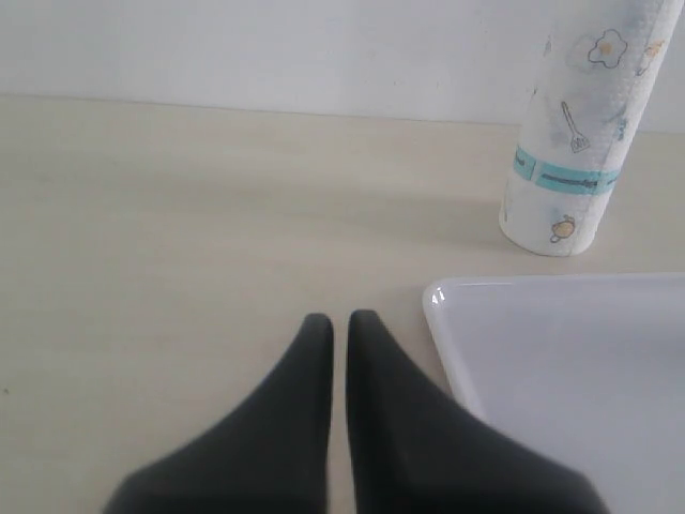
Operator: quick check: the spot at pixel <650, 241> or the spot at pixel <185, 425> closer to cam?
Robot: the spot at pixel <185, 425>
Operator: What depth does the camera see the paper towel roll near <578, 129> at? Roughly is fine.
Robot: 0.39 metres
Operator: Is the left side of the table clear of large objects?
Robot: Yes, the left side of the tabletop is open, apart from the gripper at the bottom.
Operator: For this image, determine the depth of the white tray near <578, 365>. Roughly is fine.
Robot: 0.33 metres
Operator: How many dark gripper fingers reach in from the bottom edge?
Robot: Two dark gripper fingers reach in from the bottom edge.
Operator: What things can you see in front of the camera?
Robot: I can see a printed paper towel roll, a whitish tray and two dark gripper fingers over a pale tabletop.
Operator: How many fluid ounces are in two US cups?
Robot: 16 fluid ounces
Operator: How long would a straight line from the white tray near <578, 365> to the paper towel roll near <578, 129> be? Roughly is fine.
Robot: 0.17 metres
